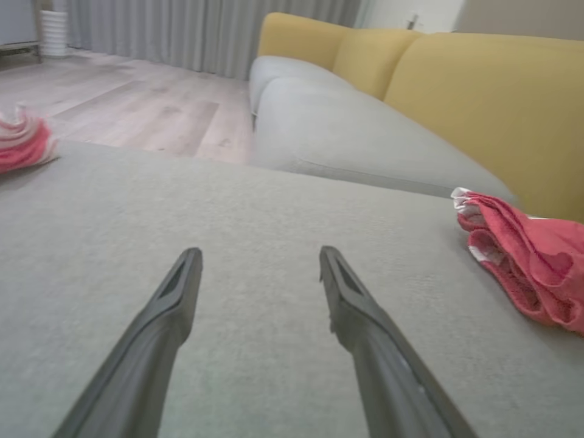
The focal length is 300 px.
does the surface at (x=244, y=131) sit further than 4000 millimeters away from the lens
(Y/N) N
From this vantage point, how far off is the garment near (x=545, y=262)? 234 millimeters
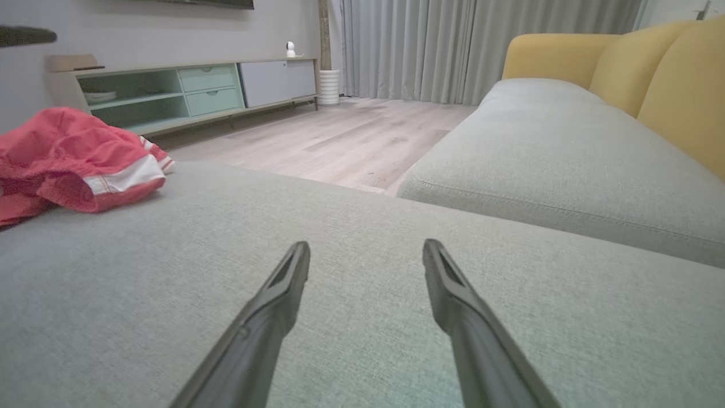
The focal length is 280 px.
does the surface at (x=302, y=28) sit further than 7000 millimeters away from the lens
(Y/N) N
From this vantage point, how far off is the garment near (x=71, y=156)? 320 millimeters
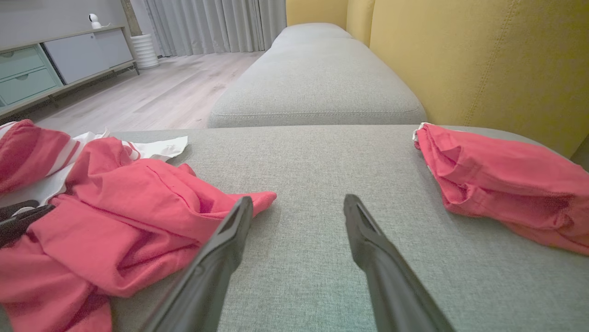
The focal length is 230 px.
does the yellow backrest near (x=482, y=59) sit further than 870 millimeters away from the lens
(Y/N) N
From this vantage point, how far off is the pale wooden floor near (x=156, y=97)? 1831 millimeters
